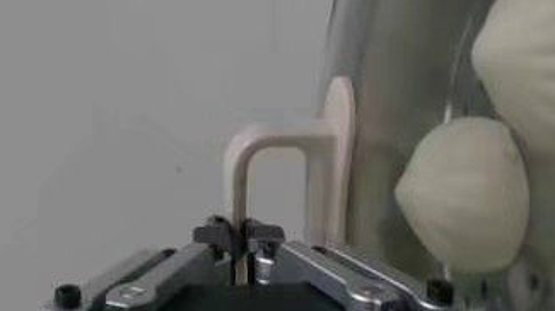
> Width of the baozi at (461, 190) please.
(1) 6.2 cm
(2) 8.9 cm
(1) 6.2 cm
